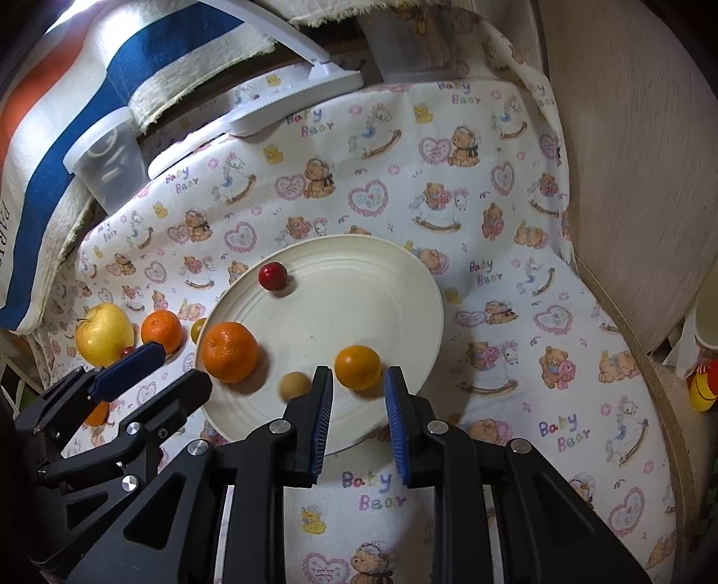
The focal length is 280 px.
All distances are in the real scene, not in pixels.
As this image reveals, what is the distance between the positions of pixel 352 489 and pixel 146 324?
9.94 inches

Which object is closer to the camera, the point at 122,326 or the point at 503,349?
the point at 503,349

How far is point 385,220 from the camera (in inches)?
9.65

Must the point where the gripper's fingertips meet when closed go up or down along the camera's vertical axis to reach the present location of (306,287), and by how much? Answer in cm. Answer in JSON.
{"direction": "up", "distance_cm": 5.1}

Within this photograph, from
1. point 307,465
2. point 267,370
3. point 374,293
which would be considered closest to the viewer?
point 307,465

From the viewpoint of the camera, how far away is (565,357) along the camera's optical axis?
0.519 ft

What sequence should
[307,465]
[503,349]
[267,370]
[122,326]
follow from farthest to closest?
[122,326]
[267,370]
[503,349]
[307,465]

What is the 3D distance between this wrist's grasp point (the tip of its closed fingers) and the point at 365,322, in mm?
82

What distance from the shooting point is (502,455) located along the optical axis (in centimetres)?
6.6

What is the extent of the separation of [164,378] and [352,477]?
21.7 centimetres

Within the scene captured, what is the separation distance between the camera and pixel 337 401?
17.2 cm

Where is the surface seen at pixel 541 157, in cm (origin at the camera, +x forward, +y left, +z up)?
(20.2, -18.2, 14.5)

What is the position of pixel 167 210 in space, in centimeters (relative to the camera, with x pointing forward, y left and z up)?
(21.8, 19.4, 9.4)

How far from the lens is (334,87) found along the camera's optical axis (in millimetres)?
184

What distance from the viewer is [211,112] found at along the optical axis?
0.25 metres

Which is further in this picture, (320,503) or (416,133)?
(416,133)

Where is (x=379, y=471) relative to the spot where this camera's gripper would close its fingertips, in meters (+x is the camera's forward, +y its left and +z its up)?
(0.008, -0.011, -0.061)

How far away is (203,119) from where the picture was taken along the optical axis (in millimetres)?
252

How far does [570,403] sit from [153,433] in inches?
9.30

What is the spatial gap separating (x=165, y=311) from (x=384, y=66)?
333 mm

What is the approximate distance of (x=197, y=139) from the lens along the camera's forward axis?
8.68 inches

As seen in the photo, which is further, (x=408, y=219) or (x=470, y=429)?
(x=408, y=219)

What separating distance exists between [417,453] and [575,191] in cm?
26.1

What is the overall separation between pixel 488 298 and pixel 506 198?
0.319ft

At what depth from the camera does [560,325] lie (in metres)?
0.17

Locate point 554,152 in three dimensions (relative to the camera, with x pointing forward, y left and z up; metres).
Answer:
(0.178, -0.180, 0.139)

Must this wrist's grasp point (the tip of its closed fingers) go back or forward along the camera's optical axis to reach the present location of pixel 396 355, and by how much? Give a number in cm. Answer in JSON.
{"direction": "forward", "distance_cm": 5.1}
